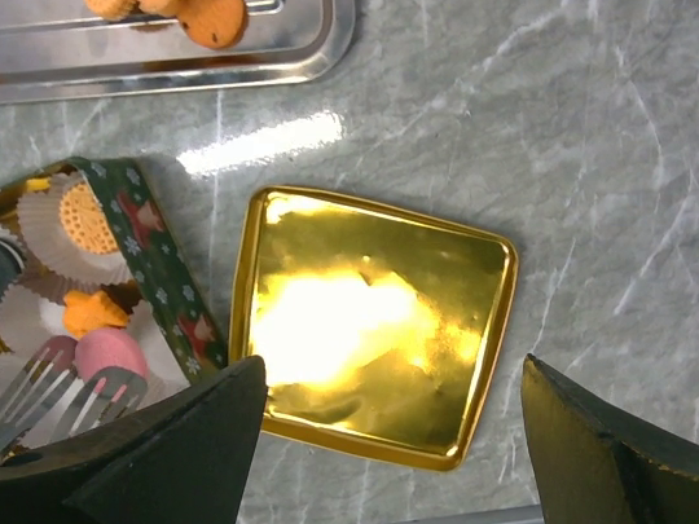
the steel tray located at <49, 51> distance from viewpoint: 31.7 centimetres.
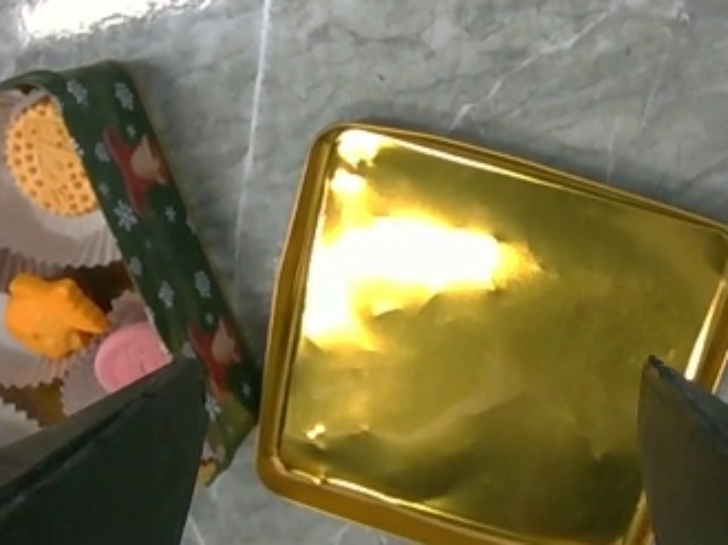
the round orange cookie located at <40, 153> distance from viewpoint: 35.0 centimetres.
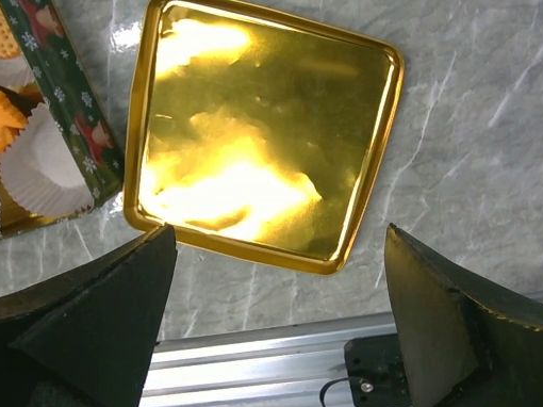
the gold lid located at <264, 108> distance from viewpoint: 29.8 centimetres.
